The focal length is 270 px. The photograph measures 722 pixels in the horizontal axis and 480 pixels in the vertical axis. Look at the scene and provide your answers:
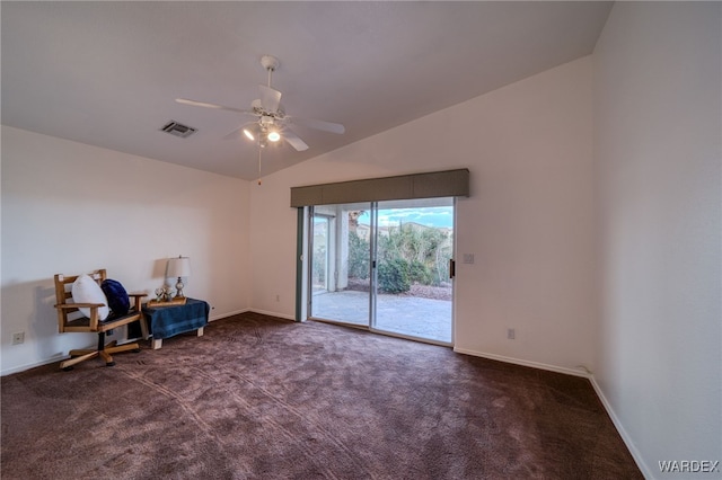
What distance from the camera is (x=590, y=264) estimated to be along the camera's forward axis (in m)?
2.83

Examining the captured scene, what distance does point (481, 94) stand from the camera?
3326 mm

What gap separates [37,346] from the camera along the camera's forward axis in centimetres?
299

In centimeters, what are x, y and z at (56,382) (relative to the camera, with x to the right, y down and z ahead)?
(-293, 137, 264)

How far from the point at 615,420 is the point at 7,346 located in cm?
563

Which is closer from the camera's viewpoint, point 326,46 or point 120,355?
point 326,46

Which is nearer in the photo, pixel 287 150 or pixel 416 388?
pixel 416 388

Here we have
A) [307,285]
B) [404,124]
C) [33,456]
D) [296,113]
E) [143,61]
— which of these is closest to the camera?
[33,456]

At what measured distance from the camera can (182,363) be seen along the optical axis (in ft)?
10.1

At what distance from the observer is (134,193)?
374 cm

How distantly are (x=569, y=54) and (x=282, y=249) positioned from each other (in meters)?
4.59

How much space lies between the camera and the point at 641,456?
172cm

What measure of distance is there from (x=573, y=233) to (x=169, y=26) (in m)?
3.98

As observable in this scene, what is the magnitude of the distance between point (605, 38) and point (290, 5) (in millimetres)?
2708

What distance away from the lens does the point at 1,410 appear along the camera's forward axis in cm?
221

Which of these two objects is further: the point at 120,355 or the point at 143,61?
the point at 120,355

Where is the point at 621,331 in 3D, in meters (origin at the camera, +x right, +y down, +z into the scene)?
(1.99, 0.71, 2.11)

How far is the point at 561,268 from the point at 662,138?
1703mm

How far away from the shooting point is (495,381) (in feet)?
9.04

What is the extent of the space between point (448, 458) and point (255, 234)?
15.0ft

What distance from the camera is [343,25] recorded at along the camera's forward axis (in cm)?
203

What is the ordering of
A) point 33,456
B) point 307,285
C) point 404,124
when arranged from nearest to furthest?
point 33,456 < point 404,124 < point 307,285

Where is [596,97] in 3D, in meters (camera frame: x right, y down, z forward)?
(2.32, -1.41, 2.71)
